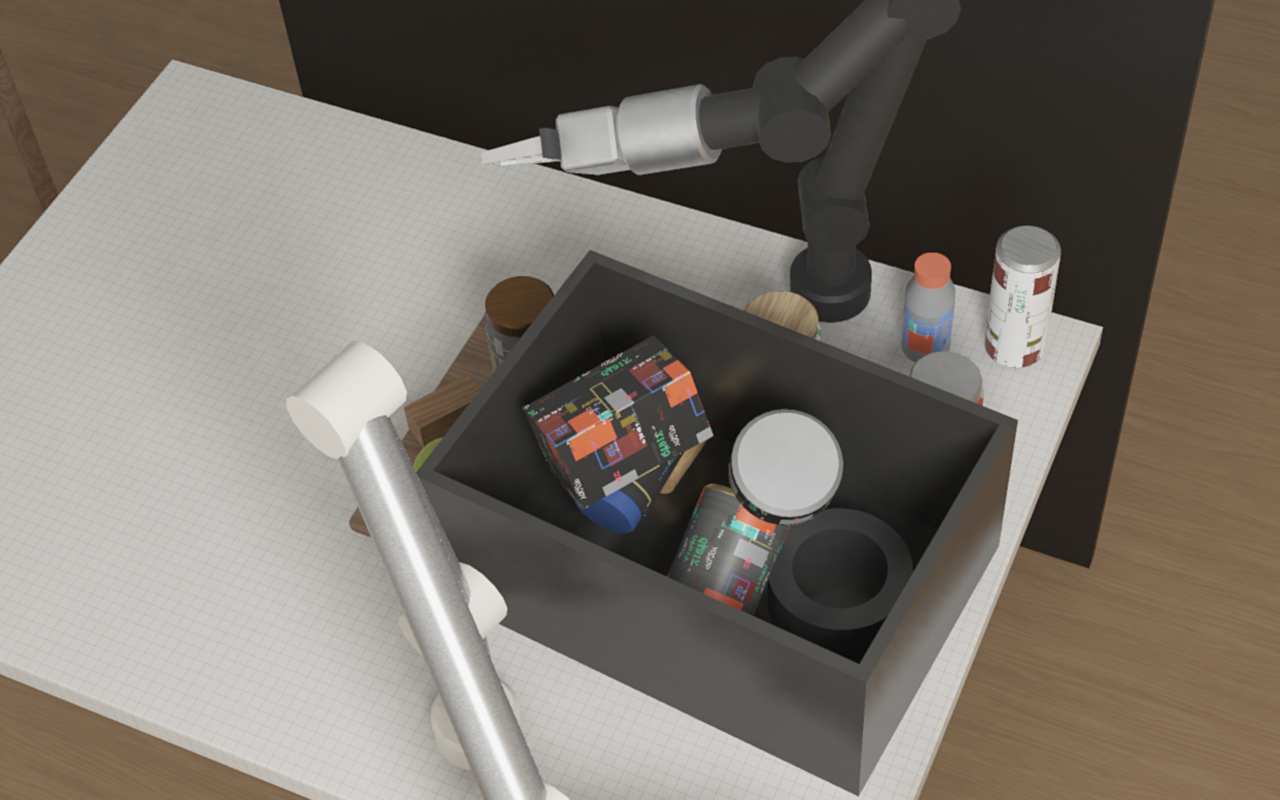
Prompt: the camera and the can at (1021, 296) less than 1 meter apart? Yes or no?
Response: No

Prompt: i need the depth for the block at (440, 409)
Round it.
Response: 1.8 meters

Prompt: Now find how far the can at (1021, 296) is from the block at (440, 409). Round it.
Response: 0.5 meters

Prompt: Need the farther of the point at (294, 414) and the point at (822, 621) from the camera.
Response: The point at (822, 621)

Prompt: What's the depth of the point at (1069, 397) in this frame? Round it.
Response: 1.8 meters

Prompt: how much behind the point at (181, 649) is the point at (1033, 122)
Round it.
Response: 0.3 meters

